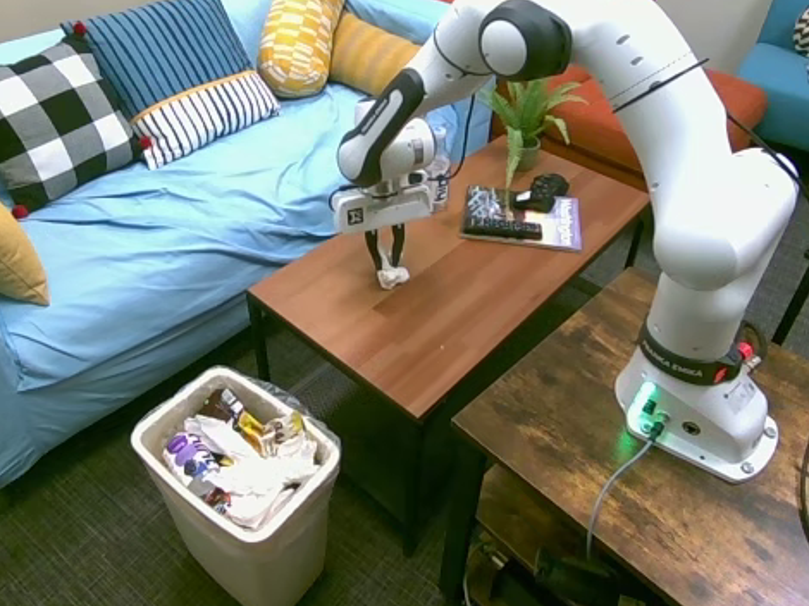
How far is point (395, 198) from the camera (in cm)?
132.6
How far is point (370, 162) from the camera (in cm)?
112.0
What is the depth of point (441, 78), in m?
1.01
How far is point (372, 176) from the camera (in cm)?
113.5
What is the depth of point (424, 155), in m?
1.19
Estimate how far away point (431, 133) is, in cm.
119.7
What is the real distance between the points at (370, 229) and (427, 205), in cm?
12.3
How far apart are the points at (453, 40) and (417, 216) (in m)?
0.46
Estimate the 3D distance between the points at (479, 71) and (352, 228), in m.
0.44
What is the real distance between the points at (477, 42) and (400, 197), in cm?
44.1
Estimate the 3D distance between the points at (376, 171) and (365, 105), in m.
0.16
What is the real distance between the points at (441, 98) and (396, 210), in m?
0.35
